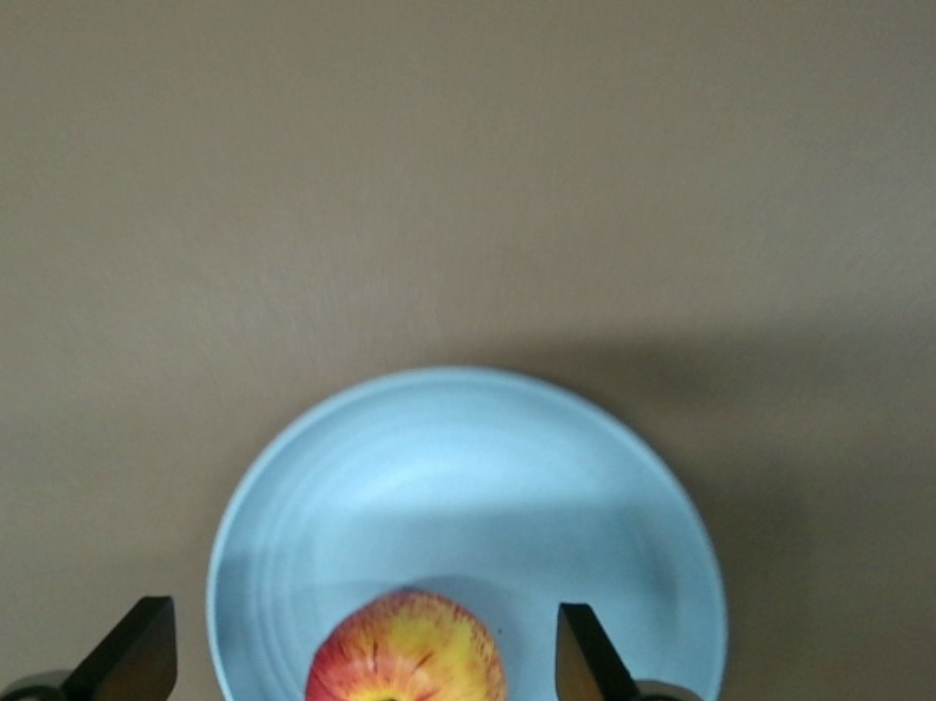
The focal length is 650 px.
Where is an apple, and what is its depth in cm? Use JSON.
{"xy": [406, 693], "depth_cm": 21.6}
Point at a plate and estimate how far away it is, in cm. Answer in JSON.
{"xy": [454, 473], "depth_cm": 26.6}
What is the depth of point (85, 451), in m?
0.295
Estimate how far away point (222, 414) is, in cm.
28.4
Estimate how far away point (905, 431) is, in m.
0.247
